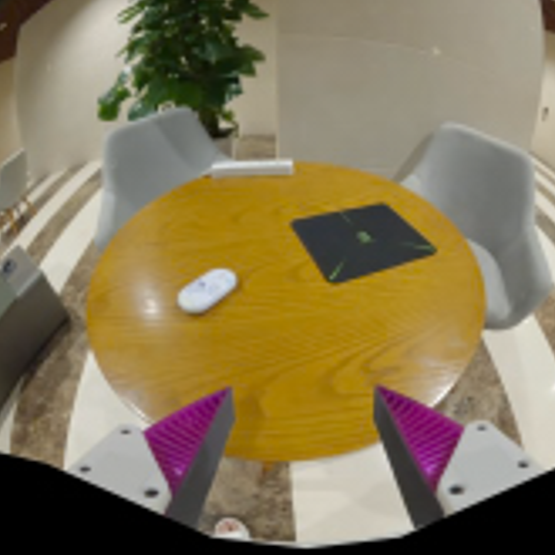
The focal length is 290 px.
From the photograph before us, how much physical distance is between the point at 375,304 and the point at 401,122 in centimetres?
105.3

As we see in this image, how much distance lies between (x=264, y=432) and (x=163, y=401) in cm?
14.0

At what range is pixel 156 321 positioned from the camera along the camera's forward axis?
44.6 cm

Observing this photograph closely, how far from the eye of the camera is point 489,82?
870 mm

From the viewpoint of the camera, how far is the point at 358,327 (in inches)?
16.55

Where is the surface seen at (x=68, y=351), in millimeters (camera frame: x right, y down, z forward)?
(-1168, 395, 1273)

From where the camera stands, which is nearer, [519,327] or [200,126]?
[200,126]

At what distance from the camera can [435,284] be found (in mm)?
473

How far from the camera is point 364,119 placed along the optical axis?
1.098 m

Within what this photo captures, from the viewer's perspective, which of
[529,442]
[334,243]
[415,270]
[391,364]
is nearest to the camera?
[391,364]

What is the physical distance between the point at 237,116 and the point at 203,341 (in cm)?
355.3

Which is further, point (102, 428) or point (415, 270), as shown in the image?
point (102, 428)

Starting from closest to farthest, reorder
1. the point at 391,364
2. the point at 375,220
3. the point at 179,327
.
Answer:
the point at 391,364
the point at 179,327
the point at 375,220

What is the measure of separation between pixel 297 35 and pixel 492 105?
0.989 meters

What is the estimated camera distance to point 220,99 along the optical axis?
4.456 feet

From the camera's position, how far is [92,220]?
223.6cm

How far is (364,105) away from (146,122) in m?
0.986

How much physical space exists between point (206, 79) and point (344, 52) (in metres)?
0.894

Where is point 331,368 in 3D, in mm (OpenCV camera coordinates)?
(70, 121, 375)

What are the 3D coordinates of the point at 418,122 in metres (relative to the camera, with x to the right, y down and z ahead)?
(0.620, -0.709, 1.086)

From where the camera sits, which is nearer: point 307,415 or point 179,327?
point 307,415

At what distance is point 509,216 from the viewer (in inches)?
36.52

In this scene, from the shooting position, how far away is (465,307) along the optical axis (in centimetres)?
42.9
